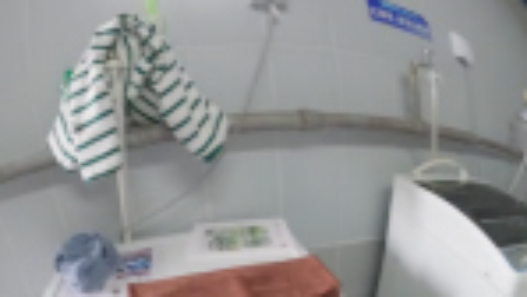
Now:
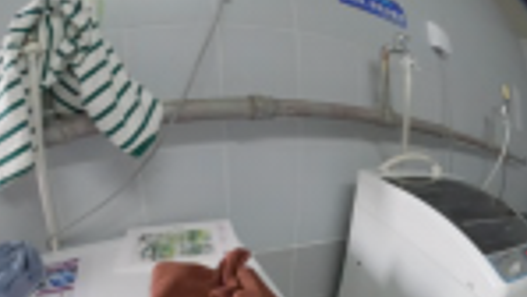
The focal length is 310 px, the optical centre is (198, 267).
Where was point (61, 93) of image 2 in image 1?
[140, 105]
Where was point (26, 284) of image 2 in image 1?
[105, 268]
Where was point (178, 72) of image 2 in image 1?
[237, 88]
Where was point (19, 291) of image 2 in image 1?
[99, 274]
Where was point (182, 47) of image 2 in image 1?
[239, 65]
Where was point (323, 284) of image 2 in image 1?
[364, 280]
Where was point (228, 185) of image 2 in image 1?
[281, 188]
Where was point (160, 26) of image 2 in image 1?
[219, 46]
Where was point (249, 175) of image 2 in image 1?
[299, 178]
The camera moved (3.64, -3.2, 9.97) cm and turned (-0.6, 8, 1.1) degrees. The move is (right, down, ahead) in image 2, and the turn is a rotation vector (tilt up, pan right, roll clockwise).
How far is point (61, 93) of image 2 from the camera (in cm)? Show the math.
In image 1: (140, 105)
Lens distortion: too large to triangulate
Depth ≈ 46.4 cm
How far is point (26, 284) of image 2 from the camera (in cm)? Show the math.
In image 1: (105, 268)
Lens distortion: too large to triangulate
Depth ≈ 53.2 cm
